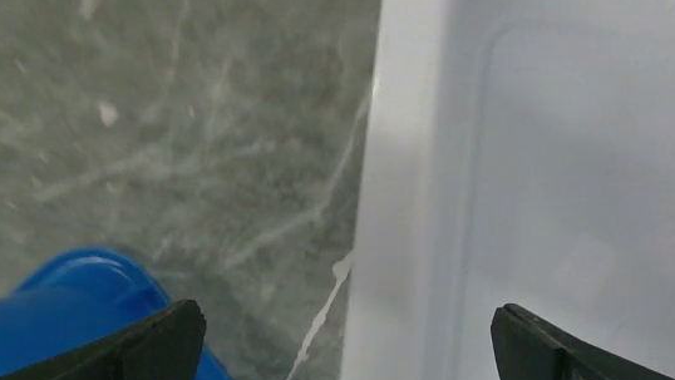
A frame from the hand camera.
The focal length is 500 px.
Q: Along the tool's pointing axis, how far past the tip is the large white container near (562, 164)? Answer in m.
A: 0.160 m from the fingertips.
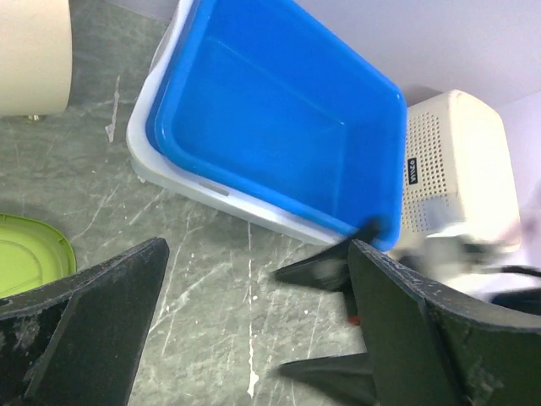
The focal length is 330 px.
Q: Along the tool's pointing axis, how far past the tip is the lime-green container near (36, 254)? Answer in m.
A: 0.090 m from the fingertips.
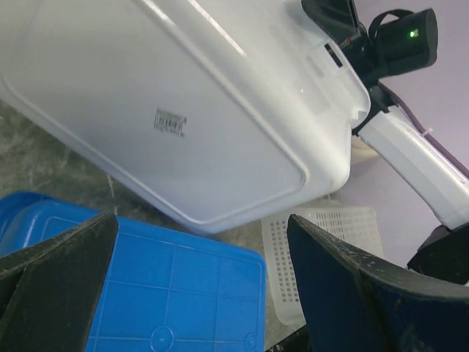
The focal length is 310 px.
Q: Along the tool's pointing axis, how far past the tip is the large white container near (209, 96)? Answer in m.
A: 0.167 m from the fingertips.
